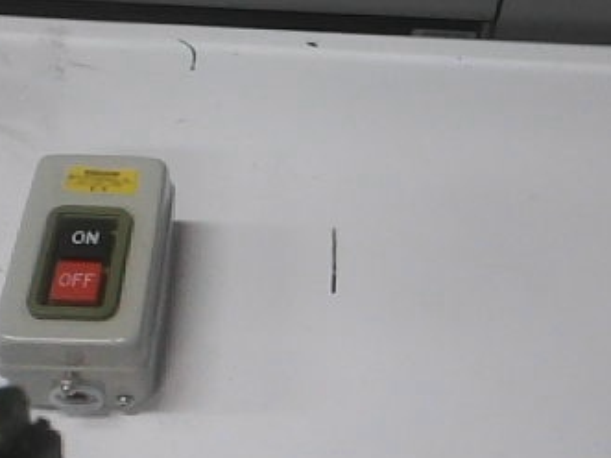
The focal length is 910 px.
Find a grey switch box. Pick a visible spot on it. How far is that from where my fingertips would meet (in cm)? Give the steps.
Where the fingertips would meet: pixel (344, 446), depth ≈ 11.7 cm
Grey switch box: pixel (82, 305), depth ≈ 34.0 cm
Forward = object depth - fingertip depth = 34.0 - 11.7 = 22.3 cm
Right of the fingertips ≈ -9.2 cm
Down from the fingertips ≈ 0.9 cm
Straight-line distance = √(forward² + right² + down²) = √(22.3² + (-9.2)² + 0.9²) = 24.1 cm
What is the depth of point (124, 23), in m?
0.531
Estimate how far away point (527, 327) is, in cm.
40.7
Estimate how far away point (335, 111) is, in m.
0.489
